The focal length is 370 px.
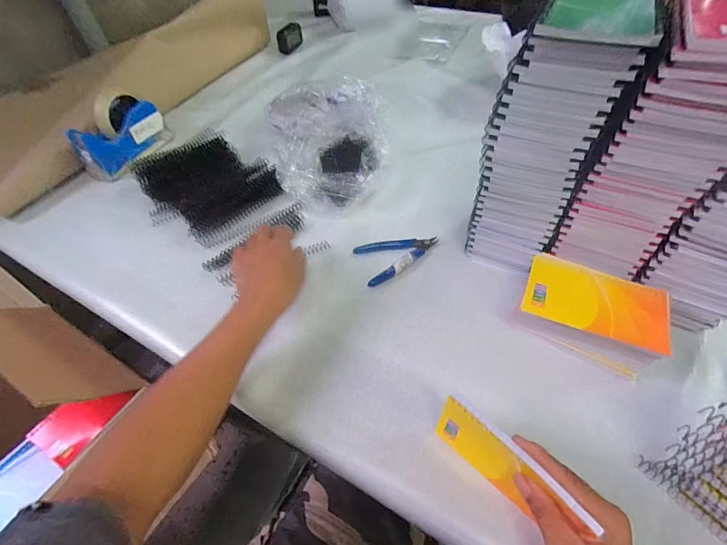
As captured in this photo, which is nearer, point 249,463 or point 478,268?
point 478,268

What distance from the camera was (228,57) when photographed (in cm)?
88.1

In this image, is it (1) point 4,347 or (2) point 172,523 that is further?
(2) point 172,523

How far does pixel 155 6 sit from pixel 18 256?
1.063 meters

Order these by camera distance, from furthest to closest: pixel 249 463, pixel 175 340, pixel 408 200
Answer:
1. pixel 249 463
2. pixel 408 200
3. pixel 175 340

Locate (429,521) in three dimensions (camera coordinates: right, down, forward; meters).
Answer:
(0.059, 0.223, 0.329)

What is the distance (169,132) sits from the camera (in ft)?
2.437

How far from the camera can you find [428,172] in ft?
2.105

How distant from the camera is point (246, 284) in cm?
40.1

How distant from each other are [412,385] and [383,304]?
110 mm

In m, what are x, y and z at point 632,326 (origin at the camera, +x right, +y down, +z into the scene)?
(0.260, 0.052, 0.355)

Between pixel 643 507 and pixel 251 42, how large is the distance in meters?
1.128

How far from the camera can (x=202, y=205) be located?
0.585 meters

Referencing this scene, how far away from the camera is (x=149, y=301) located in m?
0.495

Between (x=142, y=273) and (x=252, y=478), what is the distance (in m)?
0.630

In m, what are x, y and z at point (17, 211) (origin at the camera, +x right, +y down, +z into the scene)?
(-0.566, -0.100, 0.601)

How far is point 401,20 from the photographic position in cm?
107.8

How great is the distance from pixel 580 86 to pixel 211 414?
43.2cm

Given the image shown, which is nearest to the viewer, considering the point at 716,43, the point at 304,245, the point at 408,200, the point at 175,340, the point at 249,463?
the point at 716,43

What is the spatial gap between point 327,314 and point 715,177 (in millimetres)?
395

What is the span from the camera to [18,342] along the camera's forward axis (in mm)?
557

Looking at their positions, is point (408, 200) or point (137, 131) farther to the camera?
point (137, 131)

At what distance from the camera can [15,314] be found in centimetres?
55.2
